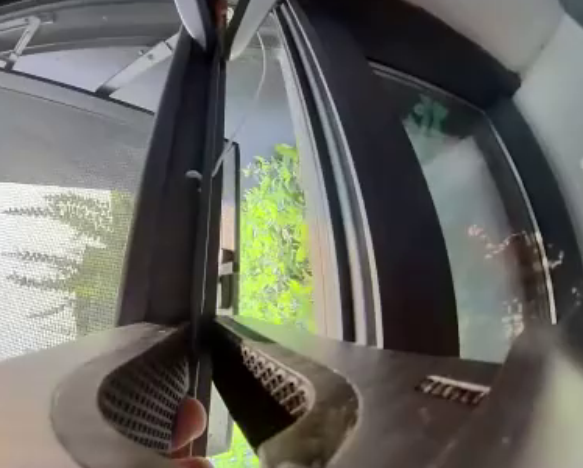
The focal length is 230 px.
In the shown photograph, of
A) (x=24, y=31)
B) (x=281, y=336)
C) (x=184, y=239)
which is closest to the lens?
(x=281, y=336)

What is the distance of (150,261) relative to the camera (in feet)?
0.327

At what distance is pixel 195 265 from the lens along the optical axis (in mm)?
112

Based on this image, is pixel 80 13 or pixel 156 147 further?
pixel 80 13

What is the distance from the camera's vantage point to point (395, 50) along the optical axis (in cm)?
40.5

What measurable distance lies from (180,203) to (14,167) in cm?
44.7

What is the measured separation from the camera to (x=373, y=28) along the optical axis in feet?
1.160

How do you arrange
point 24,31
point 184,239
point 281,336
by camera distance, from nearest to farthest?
point 281,336
point 184,239
point 24,31

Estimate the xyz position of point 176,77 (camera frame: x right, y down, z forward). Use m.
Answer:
(-0.070, -0.106, 0.123)

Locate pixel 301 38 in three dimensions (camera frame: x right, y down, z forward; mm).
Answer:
(27, -213, 219)

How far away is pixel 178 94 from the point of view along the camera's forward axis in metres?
0.121

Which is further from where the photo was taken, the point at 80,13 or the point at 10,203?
the point at 10,203

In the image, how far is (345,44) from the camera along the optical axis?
0.807 feet

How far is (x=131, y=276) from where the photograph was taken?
95 mm

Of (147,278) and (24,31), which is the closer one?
(147,278)

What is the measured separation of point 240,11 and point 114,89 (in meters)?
0.393

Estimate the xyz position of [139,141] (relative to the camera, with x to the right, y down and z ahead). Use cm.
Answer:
(-32.7, -20.6, 42.0)

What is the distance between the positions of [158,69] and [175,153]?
1.257 ft

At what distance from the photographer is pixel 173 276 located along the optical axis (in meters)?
0.105

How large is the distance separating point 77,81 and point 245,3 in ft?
1.469

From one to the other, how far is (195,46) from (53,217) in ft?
1.261

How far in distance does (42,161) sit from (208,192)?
1.447 feet

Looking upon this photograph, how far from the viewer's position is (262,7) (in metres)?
0.133
